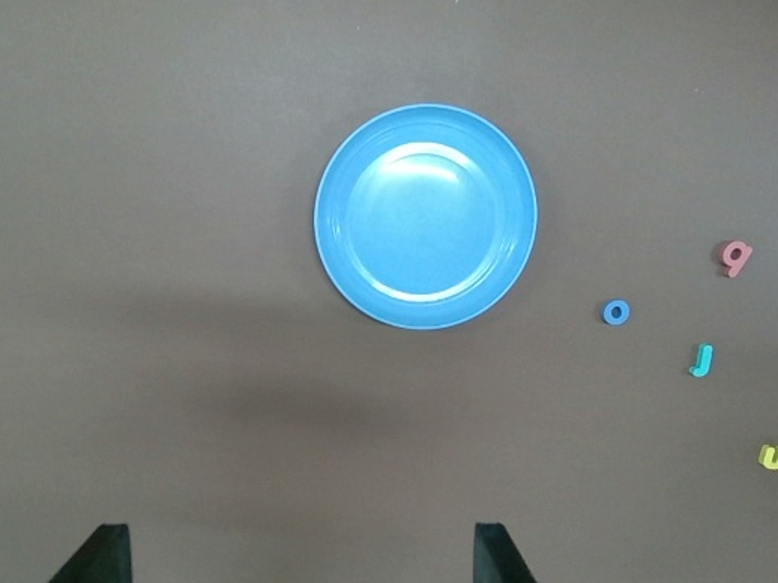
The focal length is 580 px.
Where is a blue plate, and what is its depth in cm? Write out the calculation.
Pixel: (424, 218)
Endpoints: (425, 104), (425, 328)
Span in the image = 328 - 104 = 224 px
True span ≈ 19.7 cm
Distance from the camera = focal length * true span / span in the image = 580 * 19.7 / 224 = 51.0 cm
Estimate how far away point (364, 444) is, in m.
0.577
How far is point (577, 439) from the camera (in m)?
0.587
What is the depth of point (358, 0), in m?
0.495
